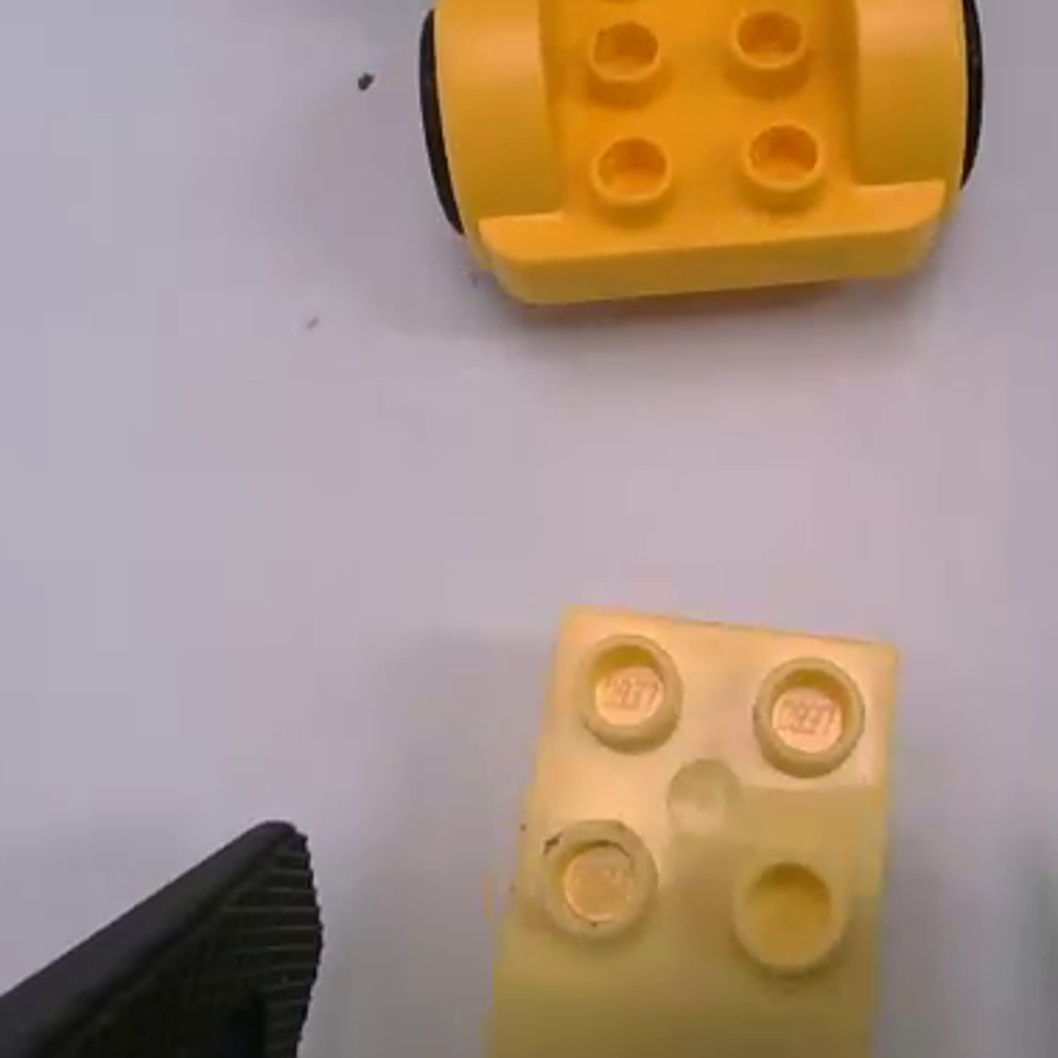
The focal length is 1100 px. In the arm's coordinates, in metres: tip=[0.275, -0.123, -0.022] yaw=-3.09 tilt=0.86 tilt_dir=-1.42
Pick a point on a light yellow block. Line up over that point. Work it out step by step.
Light yellow block: at (701, 877)
Spot straight below the gripper: (701, 877)
Gap right in the picture ≈ 0.000 m
Gap up in the picture ≈ -0.001 m
Picture right, in the arm's axes = (cos(yaw), sin(yaw)) = (cos(-3.09), sin(-3.09)) = (-0.999, -0.052)
Picture up, in the arm's axes = (-sin(yaw), cos(yaw)) = (0.052, -0.999)
Move = gap right · picture right + gap up · picture up = 0.000 · (-0.999, -0.052) + (-0.001) · (0.052, -0.999) = (0.000, 0.001) m
Target = tip + move = (0.275, -0.123) + (0.000, 0.001) = (0.275, -0.122) m
Distance to move = √(0.000² + 0.001²) = 0.001 m
Lined up before moving (within 0.02 m)? 0.001 < 0.02, so yes
